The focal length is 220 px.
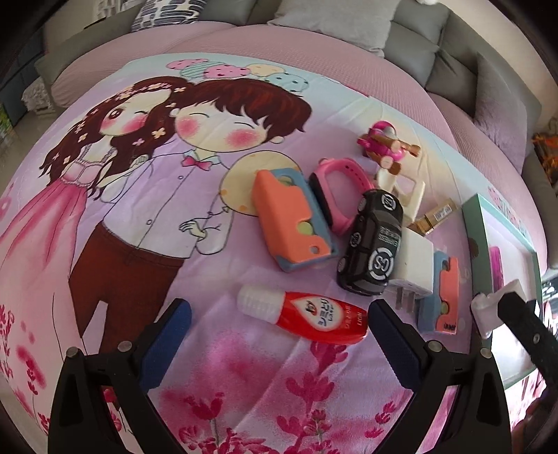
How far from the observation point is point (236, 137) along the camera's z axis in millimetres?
172

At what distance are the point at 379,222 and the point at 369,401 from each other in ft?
0.397

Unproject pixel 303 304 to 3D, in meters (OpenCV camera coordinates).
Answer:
(0.013, 0.034, 0.109)

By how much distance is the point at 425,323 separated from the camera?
125 mm

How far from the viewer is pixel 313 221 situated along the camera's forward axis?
13.4 cm

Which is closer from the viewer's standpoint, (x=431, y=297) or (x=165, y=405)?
(x=165, y=405)

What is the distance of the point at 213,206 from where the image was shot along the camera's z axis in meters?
0.145

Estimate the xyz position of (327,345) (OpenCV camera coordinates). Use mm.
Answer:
(31, 65, 119)

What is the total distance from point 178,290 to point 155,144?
135 mm

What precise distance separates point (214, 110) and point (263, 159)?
8.2 centimetres

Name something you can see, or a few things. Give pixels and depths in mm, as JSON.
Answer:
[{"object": "black toy car", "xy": [373, 244], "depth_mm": 118}, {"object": "white plug", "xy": [416, 269], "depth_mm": 127}, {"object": "orange case", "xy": [291, 223], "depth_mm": 129}, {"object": "pink watch", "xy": [340, 192], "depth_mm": 168}, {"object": "red bottle", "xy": [310, 314], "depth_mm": 107}]

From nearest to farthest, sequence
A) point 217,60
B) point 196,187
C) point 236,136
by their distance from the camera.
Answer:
1. point 196,187
2. point 236,136
3. point 217,60

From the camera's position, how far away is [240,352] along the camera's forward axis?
11.0cm

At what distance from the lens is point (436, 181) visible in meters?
0.206

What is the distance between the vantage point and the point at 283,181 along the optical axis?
5.63 inches

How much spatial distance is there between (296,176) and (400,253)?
0.091 m

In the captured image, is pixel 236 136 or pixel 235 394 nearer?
pixel 235 394

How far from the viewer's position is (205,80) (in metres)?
0.203
